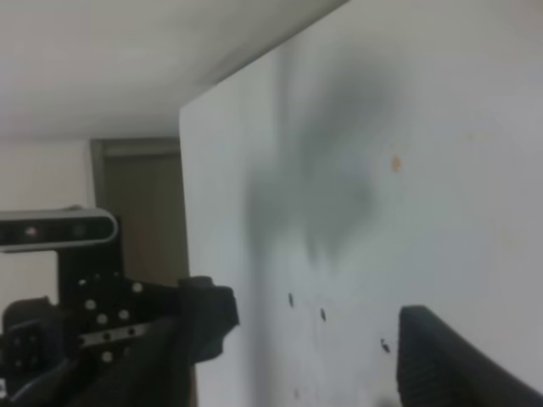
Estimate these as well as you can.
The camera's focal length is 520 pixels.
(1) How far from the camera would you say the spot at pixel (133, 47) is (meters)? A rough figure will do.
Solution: 0.44 meters
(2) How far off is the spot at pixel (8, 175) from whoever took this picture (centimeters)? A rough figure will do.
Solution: 89 centimeters
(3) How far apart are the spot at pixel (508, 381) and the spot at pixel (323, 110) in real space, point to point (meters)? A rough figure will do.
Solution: 0.29 meters
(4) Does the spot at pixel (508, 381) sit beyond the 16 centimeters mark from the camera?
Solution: no
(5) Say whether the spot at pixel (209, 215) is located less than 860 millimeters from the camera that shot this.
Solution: yes
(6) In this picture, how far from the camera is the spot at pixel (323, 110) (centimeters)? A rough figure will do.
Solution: 36 centimeters
